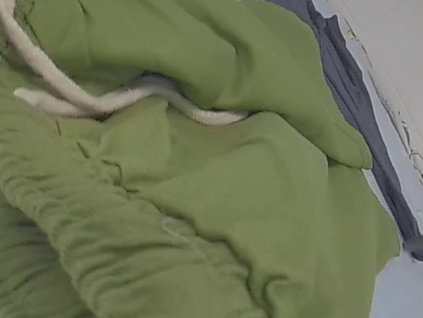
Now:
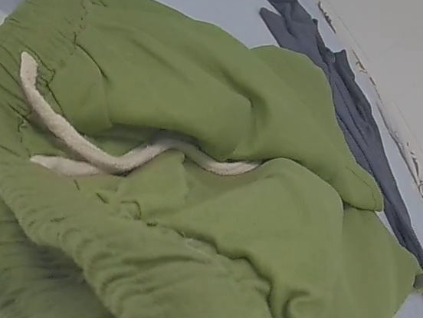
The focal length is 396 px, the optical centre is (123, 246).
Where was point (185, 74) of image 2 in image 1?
[162, 10]
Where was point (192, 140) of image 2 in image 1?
[176, 84]
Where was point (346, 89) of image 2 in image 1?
[336, 53]
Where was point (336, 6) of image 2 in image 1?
out of view
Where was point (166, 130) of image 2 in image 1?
[149, 71]
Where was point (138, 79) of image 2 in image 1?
[112, 11]
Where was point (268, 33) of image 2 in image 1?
out of view
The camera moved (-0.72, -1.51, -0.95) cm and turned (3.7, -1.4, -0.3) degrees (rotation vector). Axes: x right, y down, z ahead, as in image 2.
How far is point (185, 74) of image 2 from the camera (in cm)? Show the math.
In image 1: (162, 10)
Lens distortion: too large to triangulate
Estimated depth ≈ 18.6 cm
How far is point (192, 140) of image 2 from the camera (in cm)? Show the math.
In image 1: (176, 84)
Lens distortion: too large to triangulate
Estimated depth ≈ 19.2 cm
